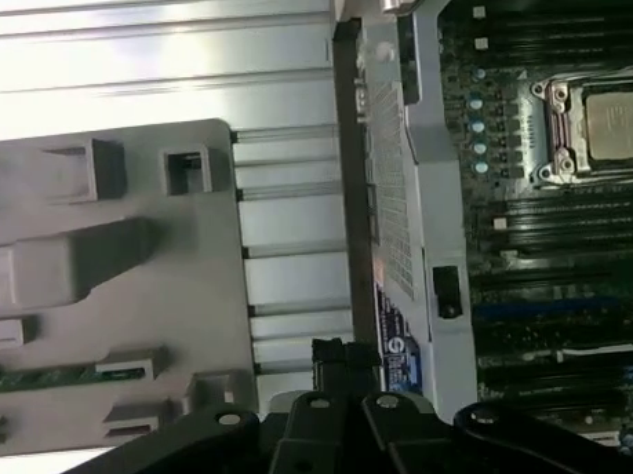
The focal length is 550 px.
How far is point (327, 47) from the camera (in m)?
0.38
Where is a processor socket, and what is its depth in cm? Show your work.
Location: (610, 117)
Endpoints: (606, 72), (613, 181)
Size in pixels = √((613 - 606)² + (181 - 72)²) = 109 px
Physical size ≈ 7.2 cm
Depth = focal length × physical size / size in pixels = 550 × 7.2 / 109 = 36.3 cm
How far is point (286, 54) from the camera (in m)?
0.38
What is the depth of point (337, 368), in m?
0.15
